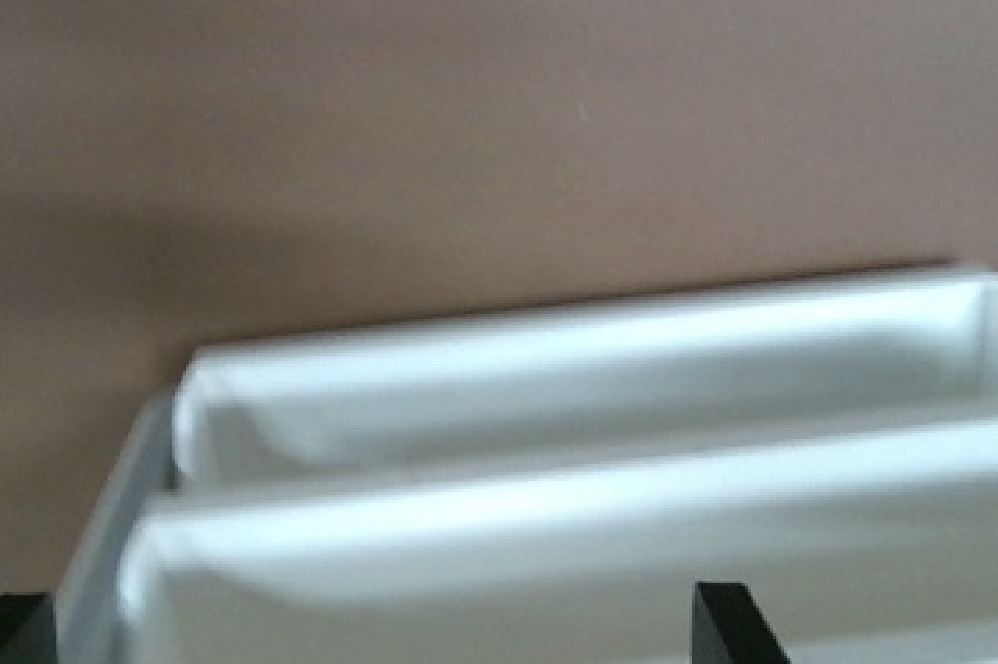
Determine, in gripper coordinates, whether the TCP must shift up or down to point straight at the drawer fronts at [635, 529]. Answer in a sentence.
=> For pointing at the drawer fronts at [635, 529], the required vertical shift in the end effector's frame is down.
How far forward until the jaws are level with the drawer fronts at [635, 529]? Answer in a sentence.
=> To be level with the drawer fronts at [635, 529], the gripper must still advance 10.9 centimeters.
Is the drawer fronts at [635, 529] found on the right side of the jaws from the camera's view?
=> yes
